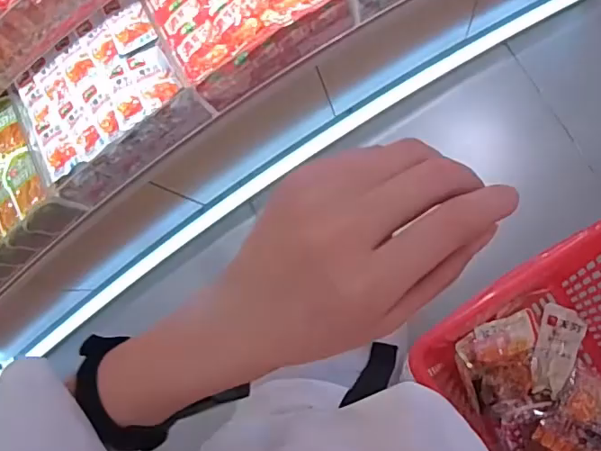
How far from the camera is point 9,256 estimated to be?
877mm

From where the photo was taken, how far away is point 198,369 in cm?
25.8

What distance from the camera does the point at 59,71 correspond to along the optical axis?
841 millimetres

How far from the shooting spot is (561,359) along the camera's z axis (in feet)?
2.660

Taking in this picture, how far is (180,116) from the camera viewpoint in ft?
2.739

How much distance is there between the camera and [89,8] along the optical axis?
2.626 feet
